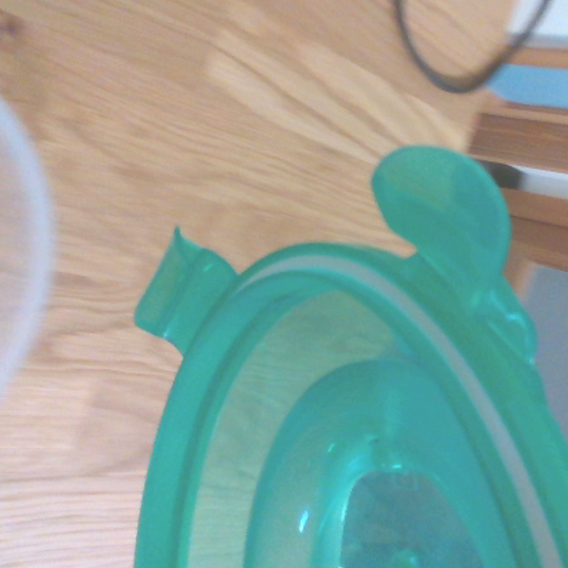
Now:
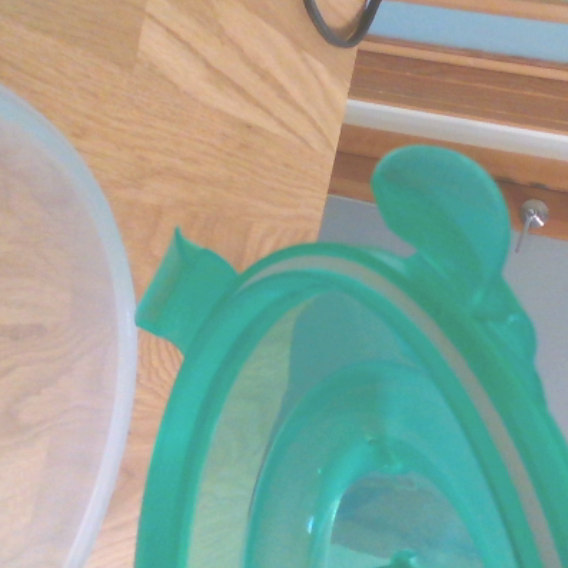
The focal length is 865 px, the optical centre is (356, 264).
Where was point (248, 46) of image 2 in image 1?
[334, 84]
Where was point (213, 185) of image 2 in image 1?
[287, 196]
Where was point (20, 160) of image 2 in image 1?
[81, 146]
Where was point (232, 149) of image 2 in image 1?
[311, 169]
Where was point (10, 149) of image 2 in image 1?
[72, 136]
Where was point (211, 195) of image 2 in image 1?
[283, 204]
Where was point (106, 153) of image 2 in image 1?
[167, 152]
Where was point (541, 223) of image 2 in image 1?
out of view
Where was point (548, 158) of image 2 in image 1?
out of view
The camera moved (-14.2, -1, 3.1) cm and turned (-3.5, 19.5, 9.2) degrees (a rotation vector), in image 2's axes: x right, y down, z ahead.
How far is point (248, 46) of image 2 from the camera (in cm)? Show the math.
Match in image 1: (334, 84)
Lens distortion: small
Without the rotation = (334, 84) rotated by (3.5, -19.5, -9.2) degrees = (-14, 43)
Parallax in x = -14 − 248 = -262 px
Pixels from centre = -14 − 356 = -370 px
Depth = (focal length × move right − pixels from centre × move ahead) ÷ parallax = (865 × (-14.2) − (-370) × 3.1) ÷ (-262) = (-12283 − (-1147)) ÷ (-262) = -11136 ÷ (-262) = 42.5 cm
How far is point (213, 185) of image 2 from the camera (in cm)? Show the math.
Match in image 1: (287, 196)
Lens distortion: small
Without the rotation = (287, 196) rotated by (3.5, -19.5, -9.2) degrees = (-47, 172)
Parallax in x = -47 − 213 = -260 px
Pixels from centre = -47 − 356 = -403 px
Depth = (focal length × move right − pixels from centre × move ahead) ÷ parallax = (865 × (-14.2) − (-403) × 3.1) ÷ (-260) = (-12283 − (-1249.3)) ÷ (-260) = -11033.7 ÷ (-260) = 42.4 cm
